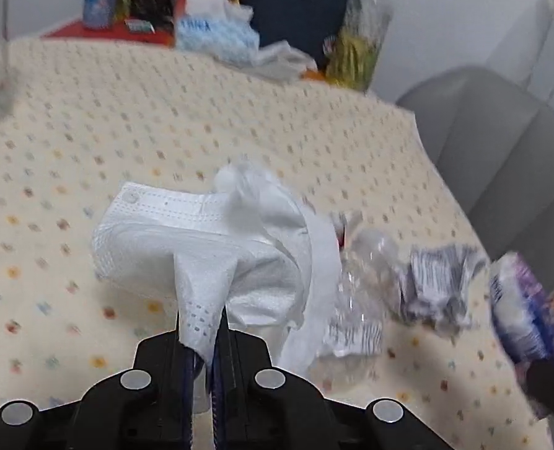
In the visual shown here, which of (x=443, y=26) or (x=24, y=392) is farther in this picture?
(x=443, y=26)

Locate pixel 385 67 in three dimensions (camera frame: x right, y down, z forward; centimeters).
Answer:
(35.0, -46.8, 106.5)

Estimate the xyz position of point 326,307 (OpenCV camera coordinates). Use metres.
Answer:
(0.025, 0.039, 0.181)

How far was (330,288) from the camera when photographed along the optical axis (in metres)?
0.184

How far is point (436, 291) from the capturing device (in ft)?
0.796

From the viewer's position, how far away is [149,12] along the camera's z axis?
2.468 feet

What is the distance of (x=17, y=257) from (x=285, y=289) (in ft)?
0.565

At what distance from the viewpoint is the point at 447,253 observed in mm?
268

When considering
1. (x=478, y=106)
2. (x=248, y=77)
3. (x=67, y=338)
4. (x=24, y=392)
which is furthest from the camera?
(x=478, y=106)

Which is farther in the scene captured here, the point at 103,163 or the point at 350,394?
the point at 103,163

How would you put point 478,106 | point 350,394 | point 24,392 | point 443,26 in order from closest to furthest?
point 24,392 → point 350,394 → point 478,106 → point 443,26

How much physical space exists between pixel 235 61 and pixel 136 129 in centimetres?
29.6

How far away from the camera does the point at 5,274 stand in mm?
184

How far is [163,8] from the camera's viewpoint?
76.5 centimetres

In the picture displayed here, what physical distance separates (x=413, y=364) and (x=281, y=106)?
37.6 cm

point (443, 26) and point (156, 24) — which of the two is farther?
point (443, 26)

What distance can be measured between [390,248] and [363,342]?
0.216 ft

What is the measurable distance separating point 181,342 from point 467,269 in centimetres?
22.4

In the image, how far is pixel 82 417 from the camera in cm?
5.9

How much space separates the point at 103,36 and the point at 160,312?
612 millimetres

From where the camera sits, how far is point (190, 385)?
0.080 m

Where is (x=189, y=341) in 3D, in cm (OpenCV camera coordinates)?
(-2.2, 3.1, 9.5)

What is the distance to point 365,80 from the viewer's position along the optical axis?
0.662m
